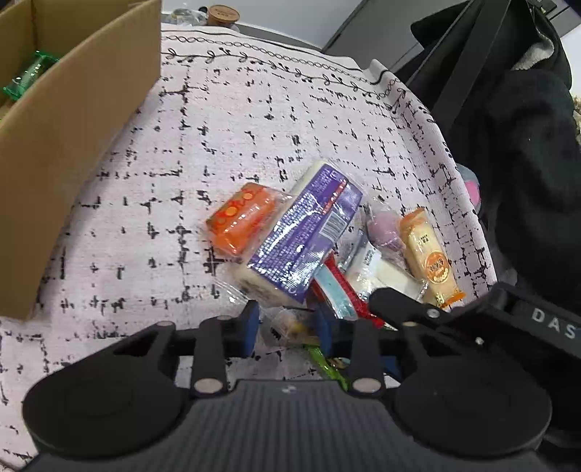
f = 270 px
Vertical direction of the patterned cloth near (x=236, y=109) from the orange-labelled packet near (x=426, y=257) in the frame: up
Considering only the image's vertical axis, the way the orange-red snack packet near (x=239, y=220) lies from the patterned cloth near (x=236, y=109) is down.
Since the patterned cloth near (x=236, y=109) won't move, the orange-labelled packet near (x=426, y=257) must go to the left in the image to meet it.
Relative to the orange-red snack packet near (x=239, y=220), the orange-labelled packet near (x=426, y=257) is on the right in the image.
